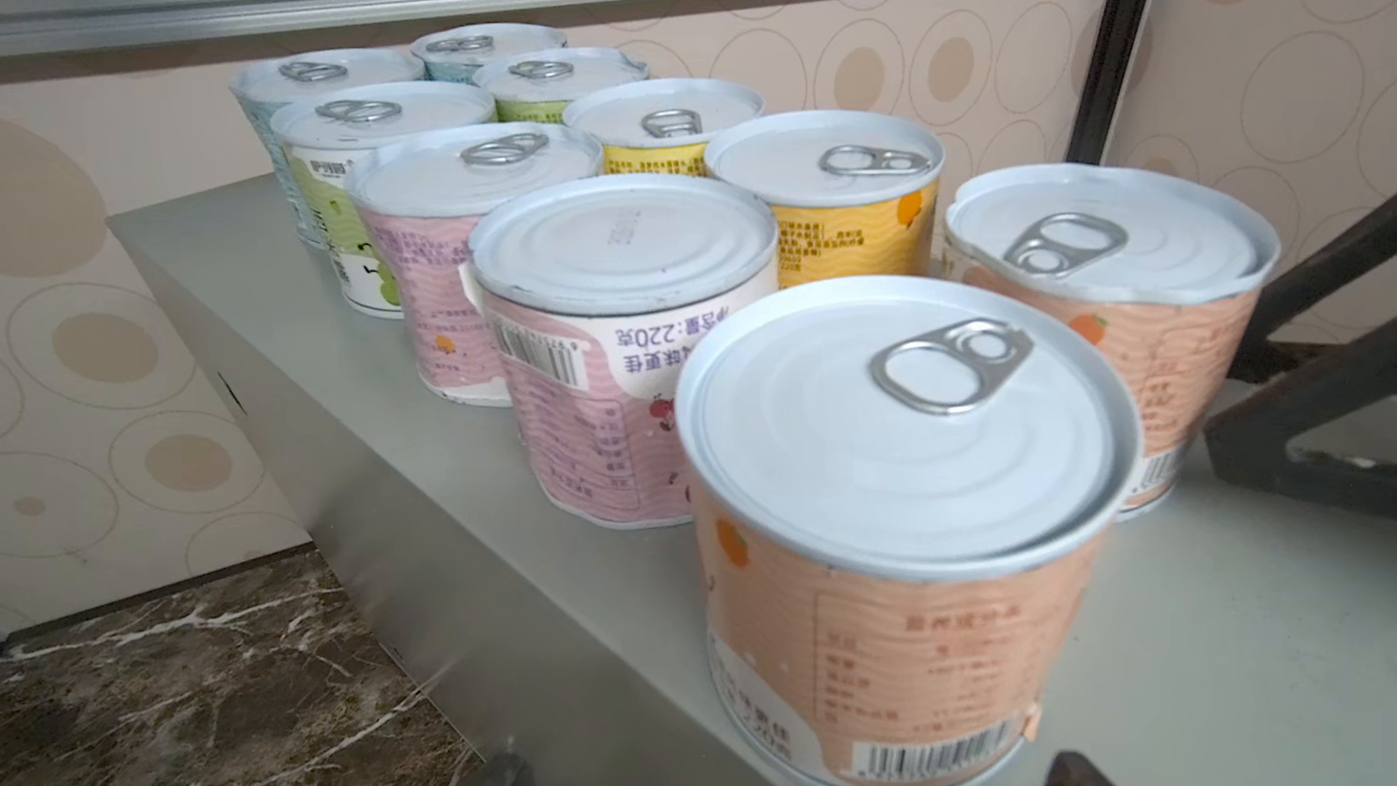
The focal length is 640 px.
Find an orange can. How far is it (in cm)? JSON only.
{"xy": [1140, 255], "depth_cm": 14.4}
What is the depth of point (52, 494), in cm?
53.8
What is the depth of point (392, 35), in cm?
47.6
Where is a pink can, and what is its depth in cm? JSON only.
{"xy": [617, 264], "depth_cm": 14.6}
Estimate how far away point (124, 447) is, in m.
0.544
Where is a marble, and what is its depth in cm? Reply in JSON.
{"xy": [203, 757], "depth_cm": 47.6}
